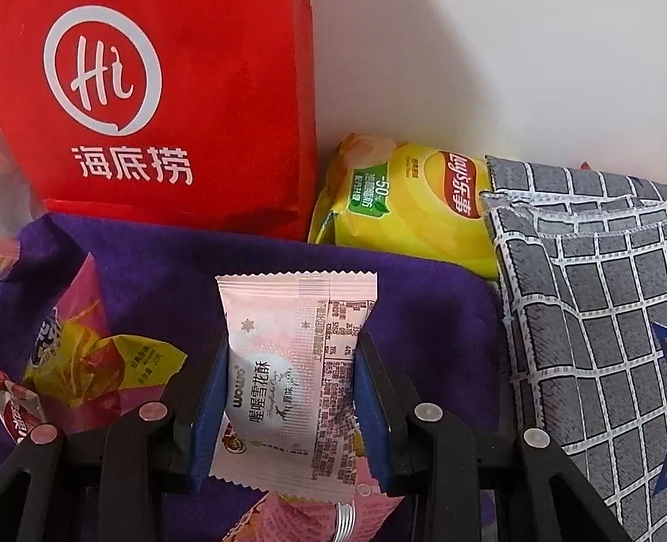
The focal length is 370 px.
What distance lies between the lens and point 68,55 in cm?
13.7

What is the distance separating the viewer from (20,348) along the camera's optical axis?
193 millimetres

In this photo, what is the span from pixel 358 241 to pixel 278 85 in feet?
0.391

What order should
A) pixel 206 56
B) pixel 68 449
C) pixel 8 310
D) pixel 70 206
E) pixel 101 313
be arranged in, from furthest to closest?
pixel 70 206 → pixel 8 310 → pixel 101 313 → pixel 206 56 → pixel 68 449

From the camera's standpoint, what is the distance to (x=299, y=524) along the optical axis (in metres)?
0.117

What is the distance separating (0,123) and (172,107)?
0.505ft

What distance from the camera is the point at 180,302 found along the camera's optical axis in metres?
0.237

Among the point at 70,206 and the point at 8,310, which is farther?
the point at 70,206

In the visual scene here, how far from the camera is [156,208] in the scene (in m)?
0.230

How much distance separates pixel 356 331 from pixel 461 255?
15.8cm

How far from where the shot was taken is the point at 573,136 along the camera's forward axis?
11.13 inches

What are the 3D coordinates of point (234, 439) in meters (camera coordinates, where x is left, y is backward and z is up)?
(0.030, -0.107, -0.055)

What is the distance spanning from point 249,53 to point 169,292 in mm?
170

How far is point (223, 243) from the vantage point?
0.237 metres

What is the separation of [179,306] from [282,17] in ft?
0.624

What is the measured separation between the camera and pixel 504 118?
0.914ft

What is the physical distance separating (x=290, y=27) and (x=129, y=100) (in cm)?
9.9

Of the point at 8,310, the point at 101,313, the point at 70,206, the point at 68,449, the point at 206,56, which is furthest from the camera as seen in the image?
the point at 70,206

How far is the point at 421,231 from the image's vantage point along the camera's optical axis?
0.246 metres

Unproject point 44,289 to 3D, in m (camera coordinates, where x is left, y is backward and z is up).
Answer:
(0.220, -0.221, -0.018)

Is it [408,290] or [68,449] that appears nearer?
[68,449]

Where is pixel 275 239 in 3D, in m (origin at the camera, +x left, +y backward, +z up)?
(0.037, -0.236, 0.020)

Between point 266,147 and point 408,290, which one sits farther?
point 408,290
